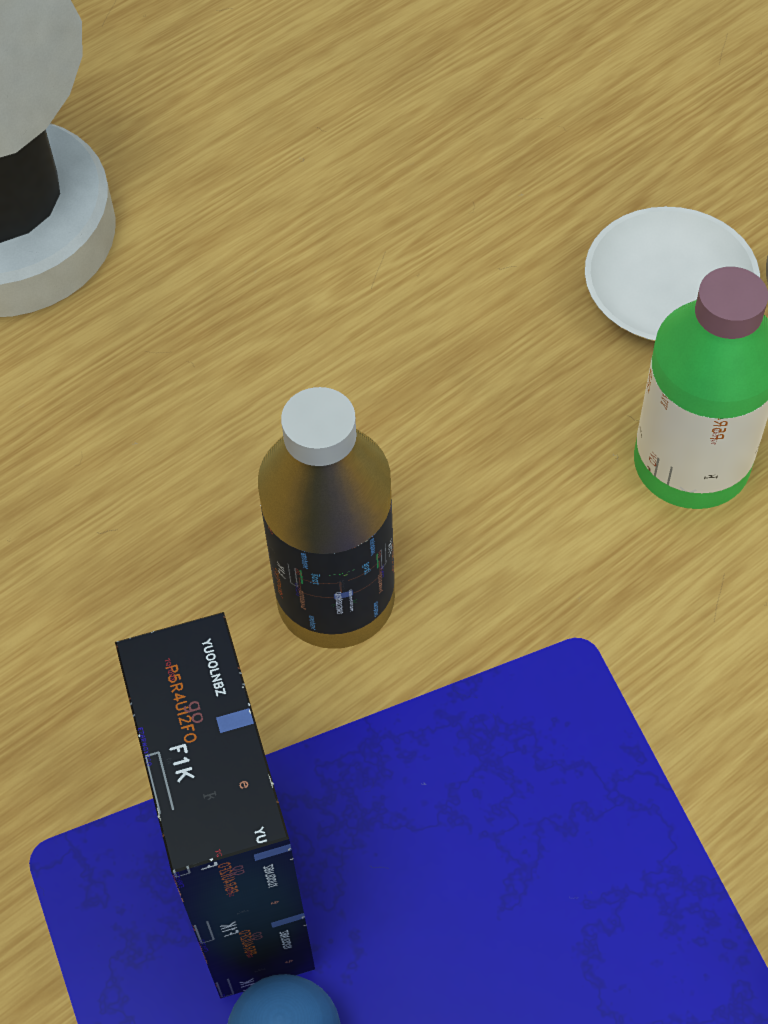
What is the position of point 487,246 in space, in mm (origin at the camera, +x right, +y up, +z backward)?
(57, 145, -921)

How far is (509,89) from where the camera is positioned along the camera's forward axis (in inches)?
38.65

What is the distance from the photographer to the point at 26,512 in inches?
33.02

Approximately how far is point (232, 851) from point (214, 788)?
0.95 inches

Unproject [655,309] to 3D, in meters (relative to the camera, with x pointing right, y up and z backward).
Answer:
(0.144, 0.107, -0.891)

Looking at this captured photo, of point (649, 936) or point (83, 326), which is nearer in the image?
point (649, 936)

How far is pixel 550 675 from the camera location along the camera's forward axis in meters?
0.785

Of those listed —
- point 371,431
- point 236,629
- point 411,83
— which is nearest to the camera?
point 236,629

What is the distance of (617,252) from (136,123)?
290 millimetres

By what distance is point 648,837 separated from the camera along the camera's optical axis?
0.743 meters

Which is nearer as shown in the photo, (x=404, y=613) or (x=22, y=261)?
(x=404, y=613)

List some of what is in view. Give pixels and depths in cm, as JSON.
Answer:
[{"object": "bottle", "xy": [328, 522], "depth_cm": 70.2}, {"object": "box", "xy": [216, 802], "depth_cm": 58.7}]

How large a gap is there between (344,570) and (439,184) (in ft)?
0.990

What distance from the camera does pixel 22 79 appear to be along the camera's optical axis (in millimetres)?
793

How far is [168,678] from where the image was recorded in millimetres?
612

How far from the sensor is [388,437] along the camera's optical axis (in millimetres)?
857

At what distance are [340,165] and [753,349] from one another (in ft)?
1.011

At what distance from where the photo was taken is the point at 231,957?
0.669 metres
